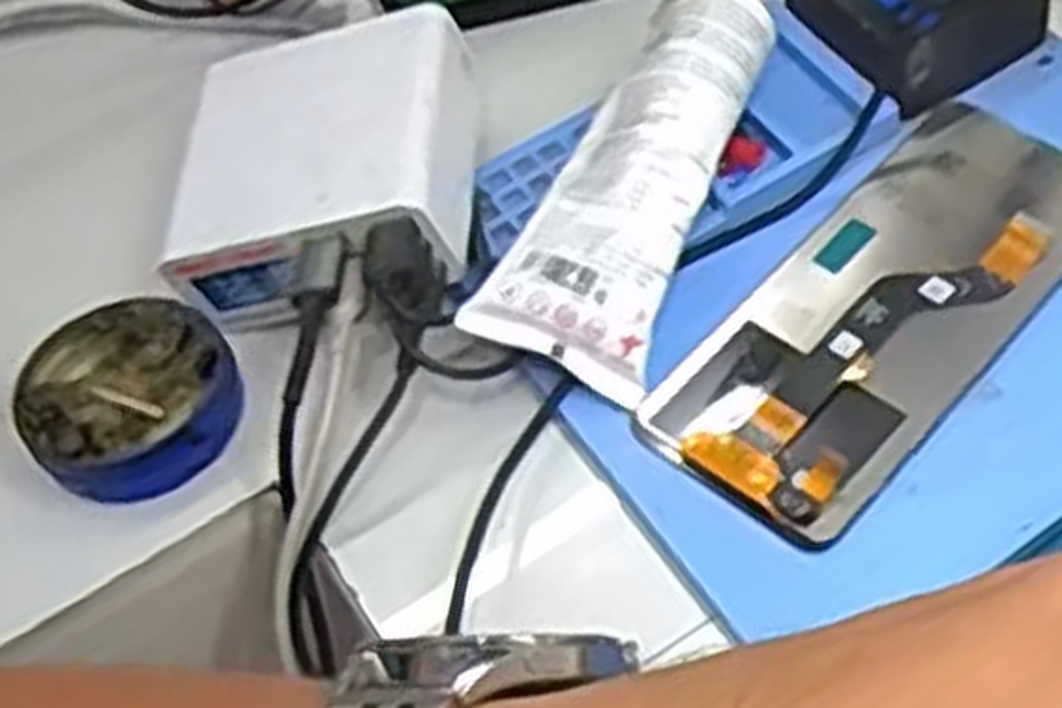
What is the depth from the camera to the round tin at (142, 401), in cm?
44.9
